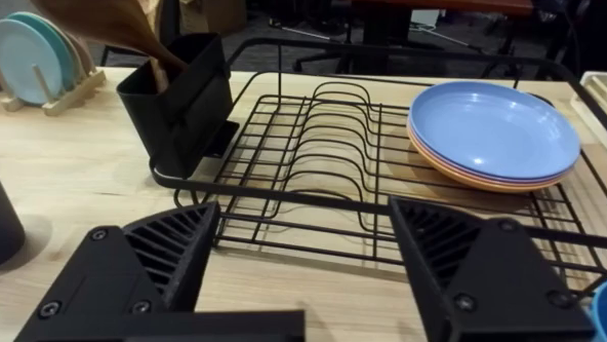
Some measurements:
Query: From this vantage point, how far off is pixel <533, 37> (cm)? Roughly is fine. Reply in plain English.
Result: The depth of pixel <533, 37> is 254 cm.
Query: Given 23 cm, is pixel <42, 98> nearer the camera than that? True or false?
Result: False
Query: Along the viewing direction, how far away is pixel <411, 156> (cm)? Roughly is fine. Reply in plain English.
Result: Pixel <411, 156> lies at roughly 47 cm from the camera.
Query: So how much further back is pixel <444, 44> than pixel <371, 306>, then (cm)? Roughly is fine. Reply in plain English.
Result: Along the depth axis, pixel <444, 44> lies beyond pixel <371, 306> by 218 cm.
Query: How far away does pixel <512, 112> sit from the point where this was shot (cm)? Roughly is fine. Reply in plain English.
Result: The depth of pixel <512, 112> is 46 cm.
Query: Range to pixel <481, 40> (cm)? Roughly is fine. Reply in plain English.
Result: Relative to the camera, pixel <481, 40> sits at a depth of 260 cm.
